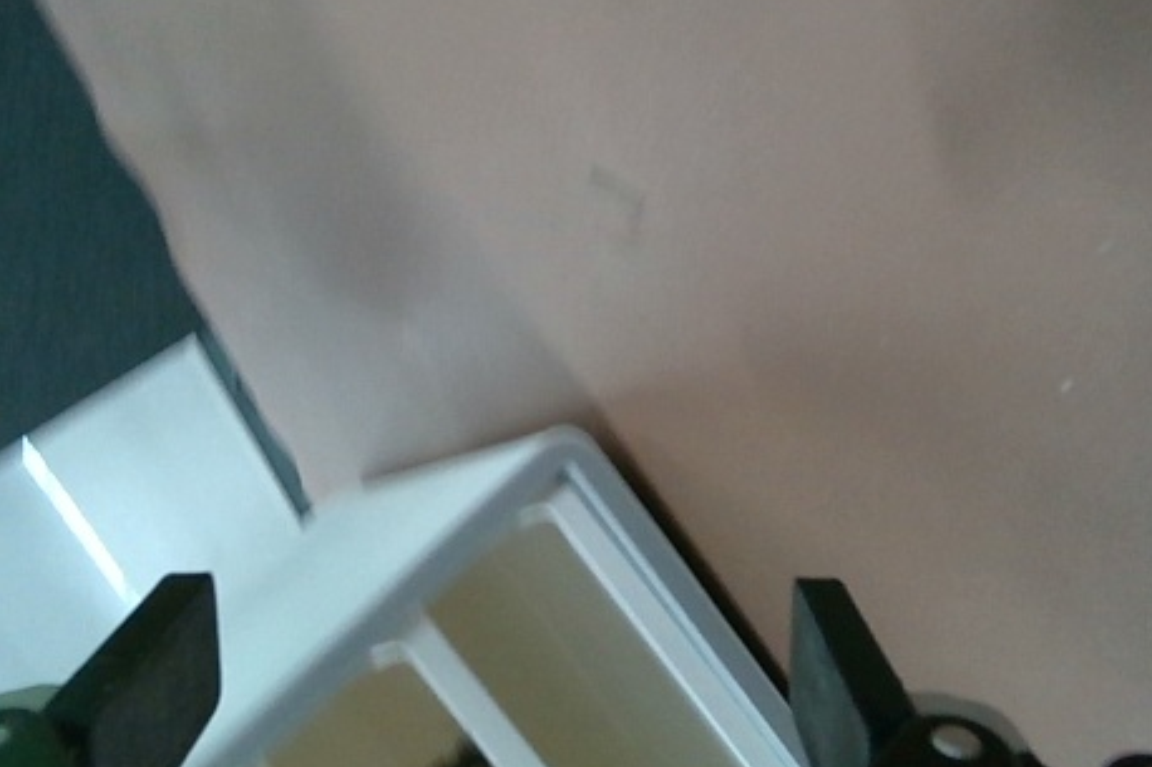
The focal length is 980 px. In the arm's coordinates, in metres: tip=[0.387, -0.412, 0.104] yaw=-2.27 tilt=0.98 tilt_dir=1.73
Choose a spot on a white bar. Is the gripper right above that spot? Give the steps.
White bar: at (433, 655)
Where the gripper would land: (865, 283)
Offset right in the image ≈ -0.066 m
Offset up in the image ≈ -0.144 m
Image right, in the arm's axes = (cos(yaw), sin(yaw)) = (cos(-2.27), sin(-2.27)) = (-0.644, -0.765)
Image up, in the arm's axes = (-sin(yaw), cos(yaw)) = (0.765, -0.644)
Move = offset right × image right + offset up × image up = -0.066 × (-0.644, -0.765) + (-0.144) × (0.765, -0.644) = (-0.068, 0.143) m
New position = tip + move = (0.387, -0.412) + (-0.068, 0.143) = (0.319, -0.269) m
Length of the move = √((-0.068)² + 0.143²) = 0.158 m
Lined up (within 0.02 m)? 0.158 ≥ 0.02, so no
